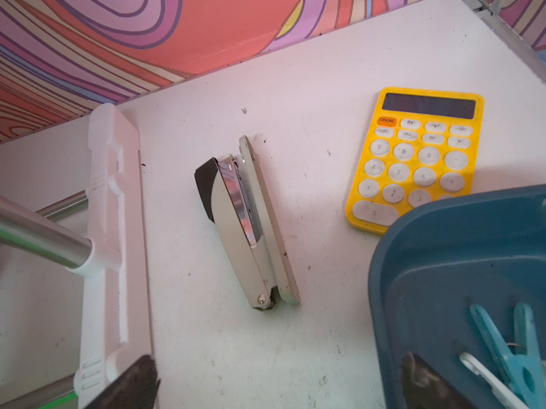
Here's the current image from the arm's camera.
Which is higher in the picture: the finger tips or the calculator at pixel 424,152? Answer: the calculator at pixel 424,152
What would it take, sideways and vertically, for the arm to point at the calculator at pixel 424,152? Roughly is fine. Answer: 12 centimetres to the right, 4 centimetres up
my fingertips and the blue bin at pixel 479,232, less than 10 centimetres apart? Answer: no
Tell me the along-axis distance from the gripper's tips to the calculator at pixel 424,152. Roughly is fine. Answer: 16 centimetres
